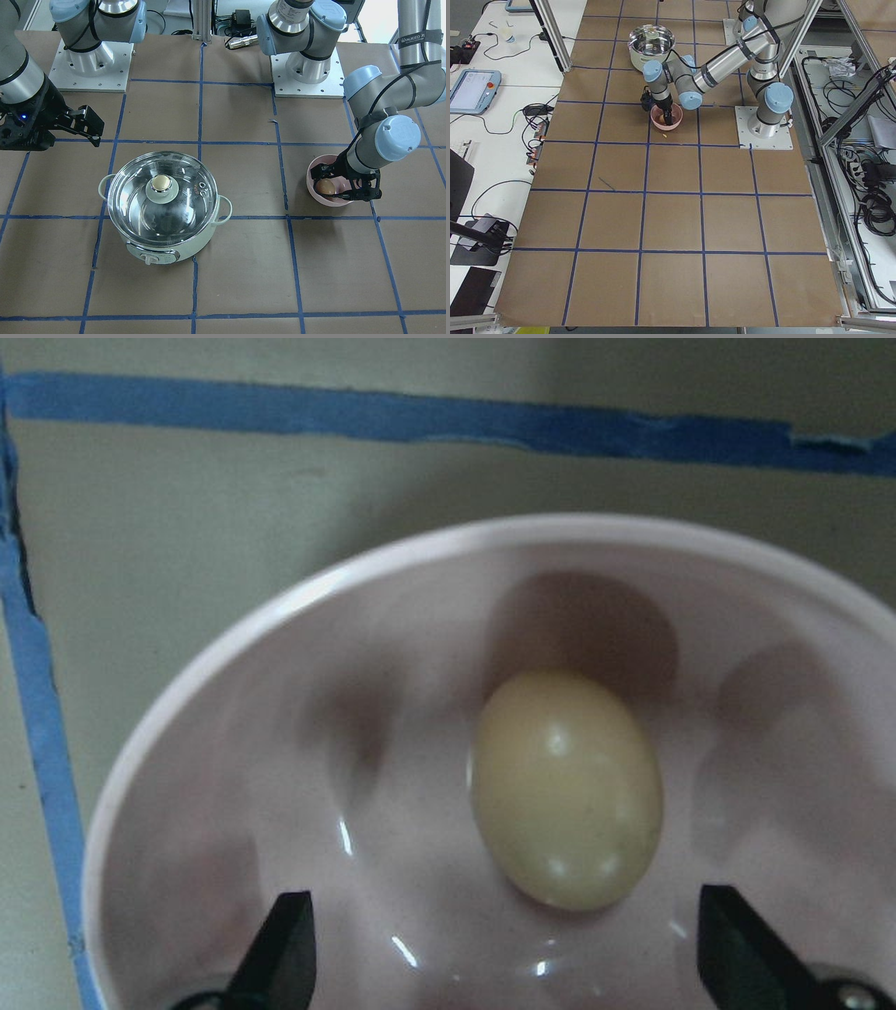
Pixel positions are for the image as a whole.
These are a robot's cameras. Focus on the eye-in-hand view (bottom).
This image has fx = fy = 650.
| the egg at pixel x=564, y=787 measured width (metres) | 0.041 |
